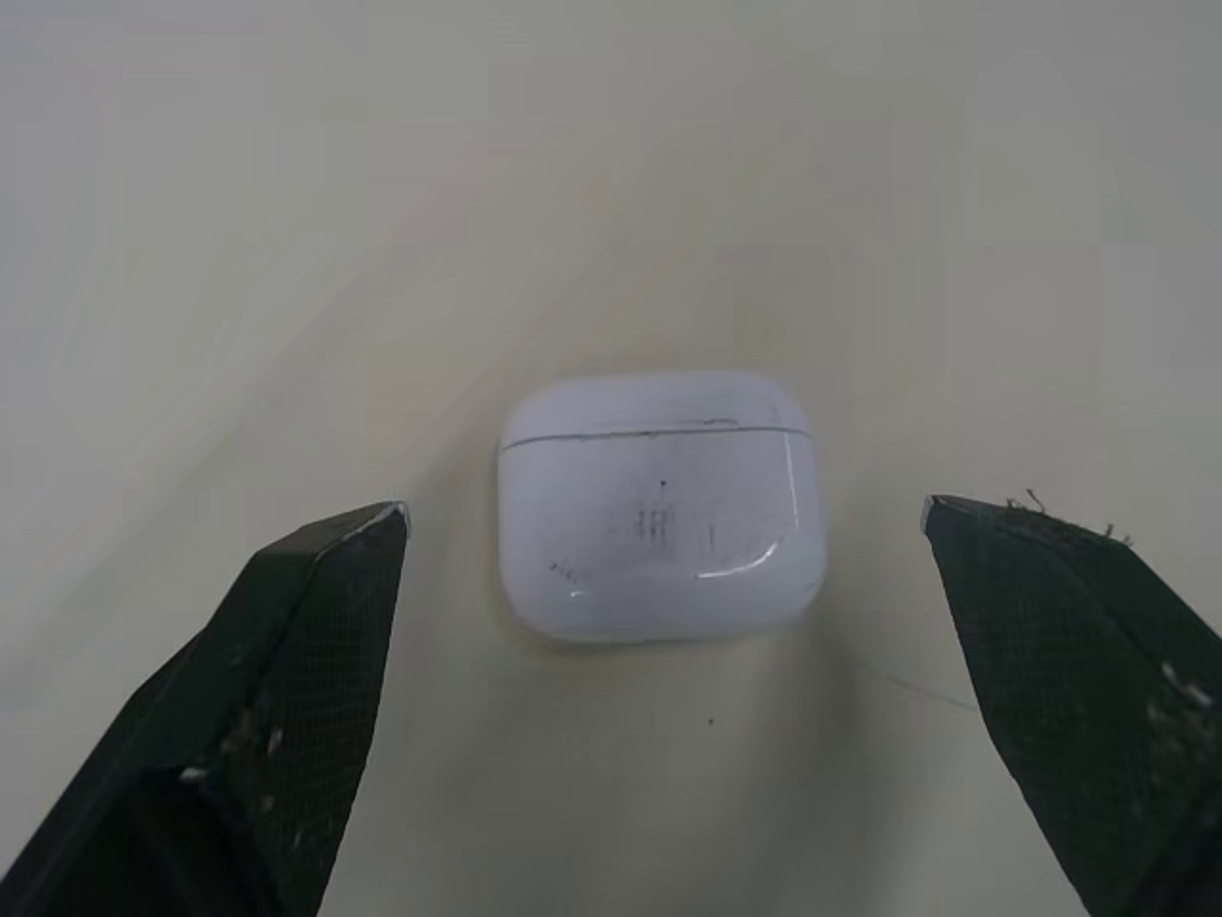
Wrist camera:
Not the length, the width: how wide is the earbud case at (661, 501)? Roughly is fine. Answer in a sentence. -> I'd put it at 2 inches.
